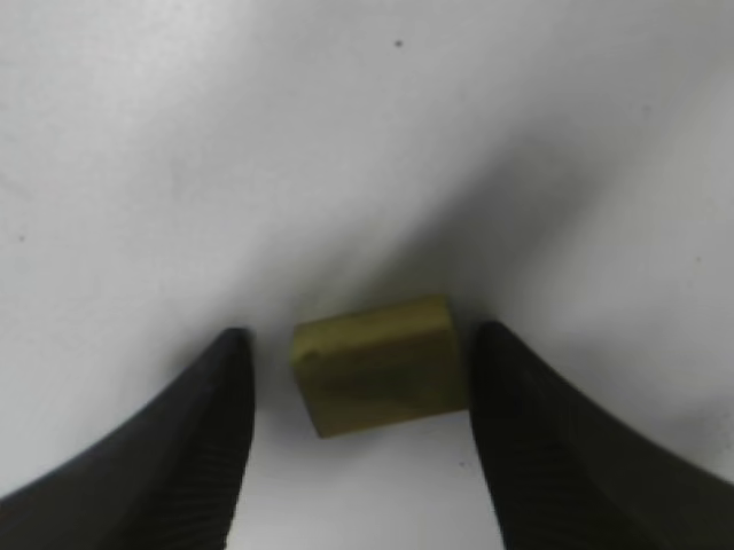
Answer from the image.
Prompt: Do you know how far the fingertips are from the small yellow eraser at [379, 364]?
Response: 1.5 cm.

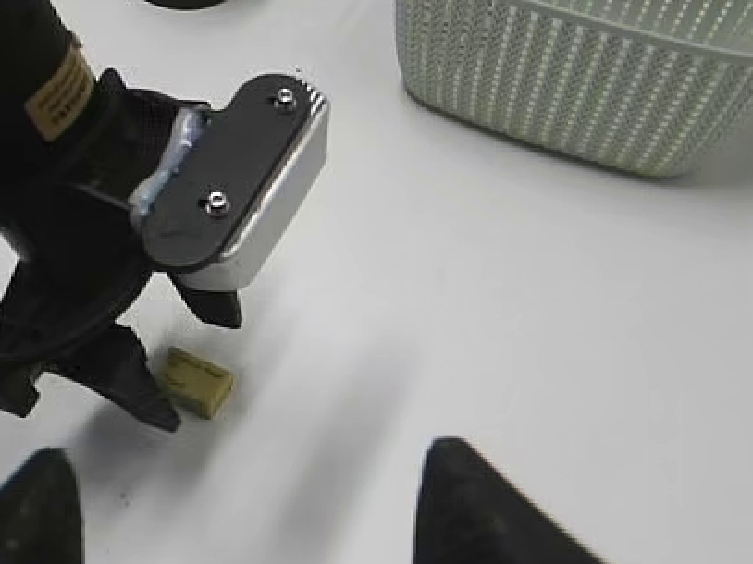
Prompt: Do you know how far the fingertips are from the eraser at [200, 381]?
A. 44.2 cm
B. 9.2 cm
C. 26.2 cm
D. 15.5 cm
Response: C

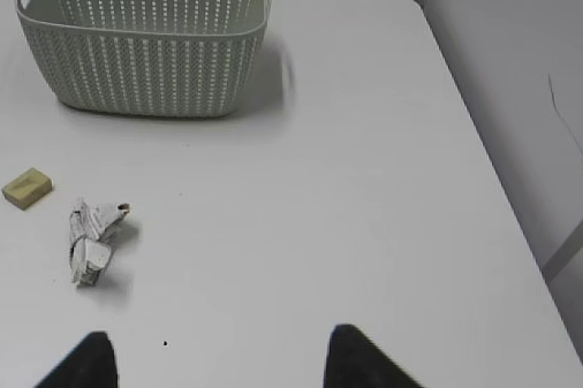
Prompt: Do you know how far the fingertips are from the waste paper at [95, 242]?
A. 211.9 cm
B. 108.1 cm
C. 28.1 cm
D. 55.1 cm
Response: C

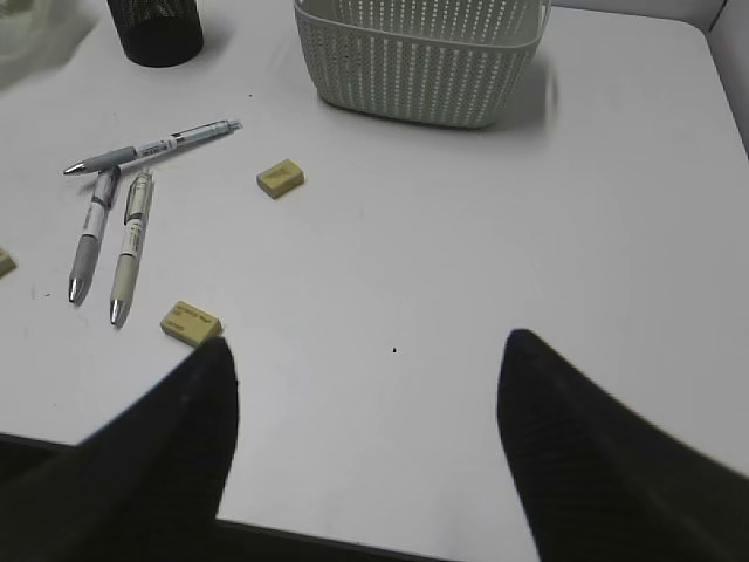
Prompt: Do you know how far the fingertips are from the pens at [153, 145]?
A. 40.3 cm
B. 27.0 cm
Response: A

